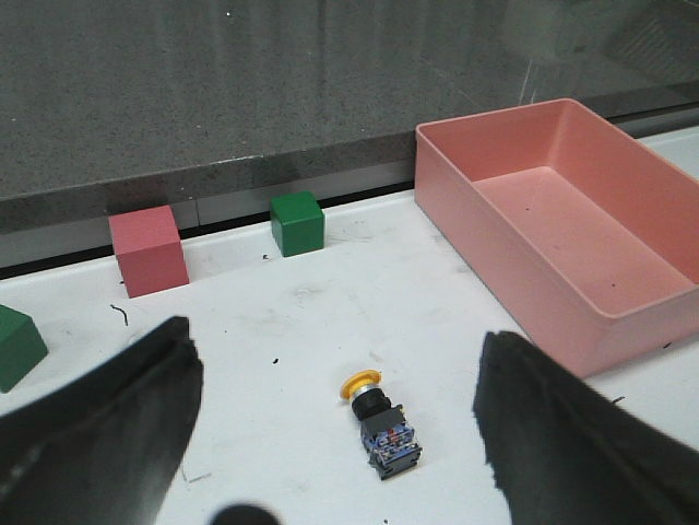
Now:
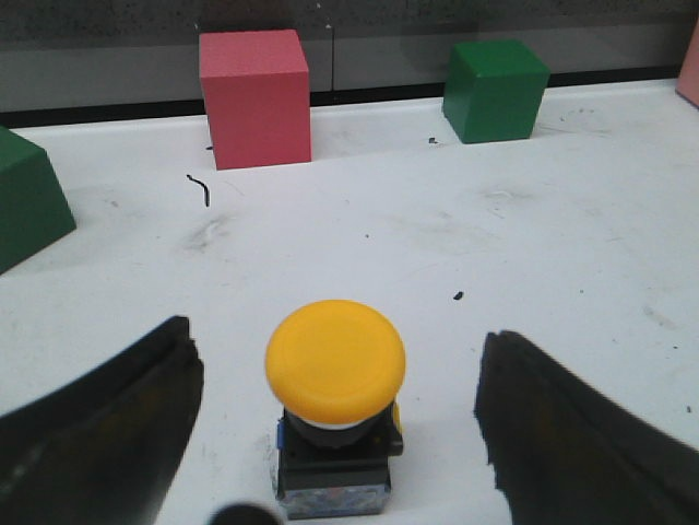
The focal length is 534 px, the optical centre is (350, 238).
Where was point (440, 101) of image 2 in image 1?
[270, 225]
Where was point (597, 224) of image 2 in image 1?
[354, 304]
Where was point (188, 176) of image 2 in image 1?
[111, 306]
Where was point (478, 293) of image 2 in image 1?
[286, 358]
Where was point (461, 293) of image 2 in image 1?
[277, 359]
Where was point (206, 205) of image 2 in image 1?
[126, 324]
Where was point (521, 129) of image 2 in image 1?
[317, 244]
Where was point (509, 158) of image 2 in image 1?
[310, 264]
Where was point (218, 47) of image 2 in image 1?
[122, 227]
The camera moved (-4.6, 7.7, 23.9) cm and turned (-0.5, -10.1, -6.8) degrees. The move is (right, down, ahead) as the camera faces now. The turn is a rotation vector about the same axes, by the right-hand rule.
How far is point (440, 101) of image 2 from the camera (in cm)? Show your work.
In image 1: (270, 225)
Lens distortion: small
Without the rotation = (270, 225) rotated by (0.5, 10.1, 6.8) degrees = (367, 217)
Disparity in y = 217 − 101 = 116 px
Pixels from centre = 217 − 238 = -21 px
Depth = (focal length × move down − pixels from centre × move ahead) / disparity = (534 × 7.7 − (-21) × 23.9) / 116 = (4111.8 − (-501.9)) / 116 = 4613.7 / 116 = 39.8 cm
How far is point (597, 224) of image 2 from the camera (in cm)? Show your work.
In image 1: (354, 304)
Lens distortion: small
Without the rotation = (354, 304) rotated by (0.5, 10.1, 6.8) degrees = (441, 306)
Disparity in x = 441 − 597 = -156 px
Pixels from centre = 441 − 350 = 91 px
Depth = (focal length × move right − pixels from centre × move ahead) / disparity = (534 × (-4.6) − 91 × 23.9) / (-156) = (-2456.4 − 2174.9) / (-156) = -4631.3 / (-156) = 29.7 cm
